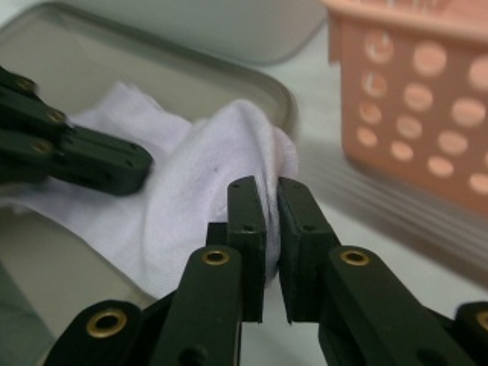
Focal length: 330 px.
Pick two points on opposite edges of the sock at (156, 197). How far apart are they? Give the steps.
Real size ≈ 9.1 cm
Edges: (116, 267), (203, 119)
Size in the image = sqrt((203 - 116)^2 + (267 - 119)^2) = 172 px
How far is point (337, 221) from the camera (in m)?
0.147
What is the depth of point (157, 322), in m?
0.060
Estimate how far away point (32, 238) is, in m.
0.179
